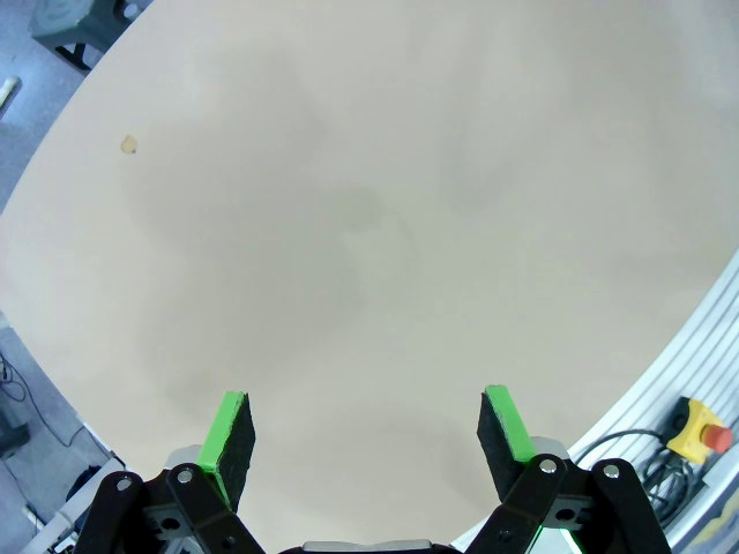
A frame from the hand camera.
Tell me the distance from the viewpoint to the point at (157, 498). No need to be exact. Answer: roughly 9 cm
Order the point at (47, 122) and the red emergency button seen at (707, 439) by distance to the camera: which is closest? Answer: the red emergency button seen at (707, 439)
How far away does the point at (655, 274) sit from the point where this was shot? No need to be exact. Answer: roughly 33 cm
depth from camera for the point at (36, 285)
No need to be exact. Answer: roughly 34 cm
How far away does the point at (493, 148) sit from the point where this was shot? No need to be exact. Answer: roughly 32 cm
